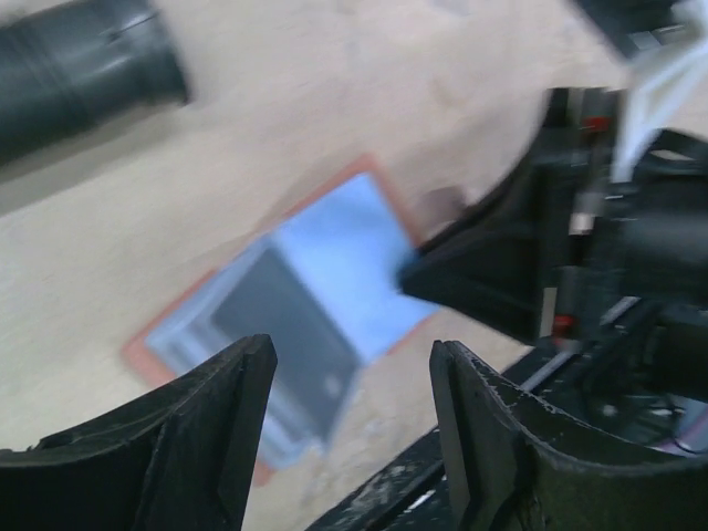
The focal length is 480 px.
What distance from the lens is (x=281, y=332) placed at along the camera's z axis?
23.5 centimetres

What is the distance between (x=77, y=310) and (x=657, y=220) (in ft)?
0.778

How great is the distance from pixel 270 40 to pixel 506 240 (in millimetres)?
156

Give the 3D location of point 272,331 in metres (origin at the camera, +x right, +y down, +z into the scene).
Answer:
(-0.039, 0.032, 0.233)

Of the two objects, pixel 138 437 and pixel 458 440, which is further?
pixel 458 440

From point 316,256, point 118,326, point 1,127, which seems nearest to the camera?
point 1,127

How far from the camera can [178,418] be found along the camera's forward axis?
0.083 meters

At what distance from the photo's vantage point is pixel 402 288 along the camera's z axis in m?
0.251

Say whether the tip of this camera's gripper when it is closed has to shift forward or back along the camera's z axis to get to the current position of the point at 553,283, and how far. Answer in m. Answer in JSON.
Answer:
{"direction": "forward", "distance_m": 0.042}

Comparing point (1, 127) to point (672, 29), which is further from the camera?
point (1, 127)

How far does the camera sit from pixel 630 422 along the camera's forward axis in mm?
404

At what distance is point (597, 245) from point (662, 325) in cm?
30.5

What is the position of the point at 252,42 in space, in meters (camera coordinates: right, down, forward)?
(-0.050, -0.112, 0.240)

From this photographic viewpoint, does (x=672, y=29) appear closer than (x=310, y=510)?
Yes

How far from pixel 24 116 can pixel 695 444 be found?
0.557m

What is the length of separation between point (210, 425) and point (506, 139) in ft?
0.963

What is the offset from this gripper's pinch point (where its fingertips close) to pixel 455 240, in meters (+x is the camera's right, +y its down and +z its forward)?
(0.049, -0.037, 0.078)

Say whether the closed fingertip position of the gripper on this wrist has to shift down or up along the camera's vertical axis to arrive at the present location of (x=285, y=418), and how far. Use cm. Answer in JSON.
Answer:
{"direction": "down", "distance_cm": 5.0}

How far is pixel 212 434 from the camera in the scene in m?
0.094

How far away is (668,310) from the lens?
42.6cm

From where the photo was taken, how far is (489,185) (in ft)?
1.052

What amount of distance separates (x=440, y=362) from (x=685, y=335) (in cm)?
35.0

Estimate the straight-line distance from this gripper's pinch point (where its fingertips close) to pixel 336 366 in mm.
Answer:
110

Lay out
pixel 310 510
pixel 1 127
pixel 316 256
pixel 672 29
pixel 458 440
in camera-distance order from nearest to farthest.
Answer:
pixel 458 440
pixel 672 29
pixel 1 127
pixel 316 256
pixel 310 510

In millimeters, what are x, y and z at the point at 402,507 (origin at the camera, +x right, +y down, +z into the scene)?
(31, 156, 303)

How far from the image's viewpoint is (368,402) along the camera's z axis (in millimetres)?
287

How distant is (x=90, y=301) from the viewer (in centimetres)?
21.4
